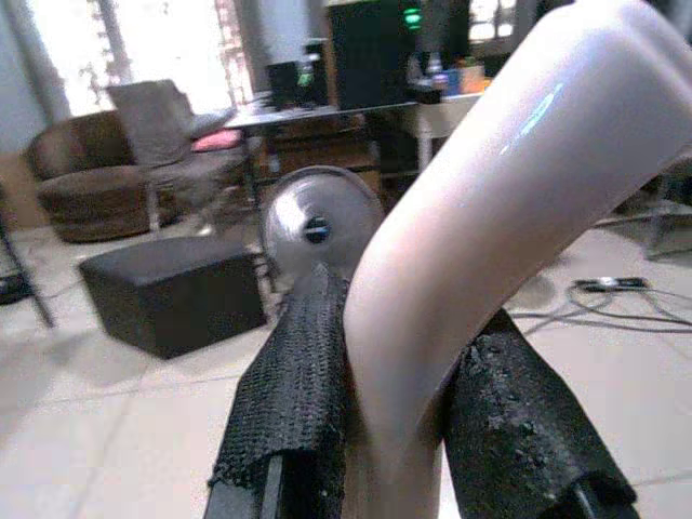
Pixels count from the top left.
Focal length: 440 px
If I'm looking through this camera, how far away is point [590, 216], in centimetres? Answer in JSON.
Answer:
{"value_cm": 6.3}
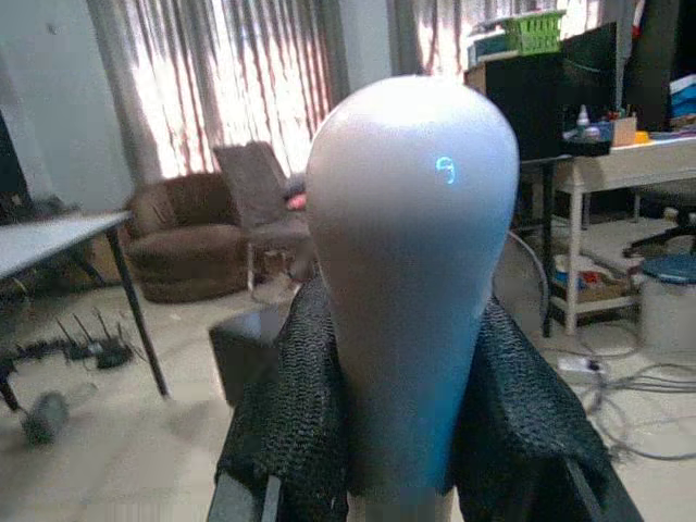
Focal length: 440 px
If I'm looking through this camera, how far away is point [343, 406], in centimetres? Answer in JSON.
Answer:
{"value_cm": 6.5}
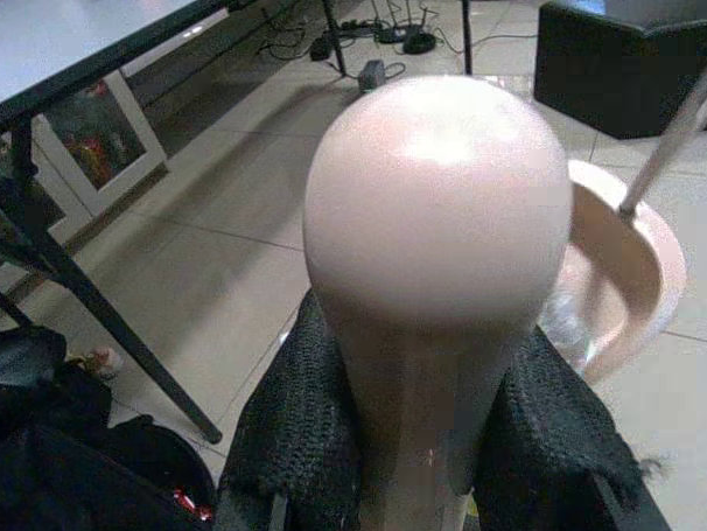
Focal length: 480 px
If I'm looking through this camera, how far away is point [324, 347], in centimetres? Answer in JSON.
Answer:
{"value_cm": 6.6}
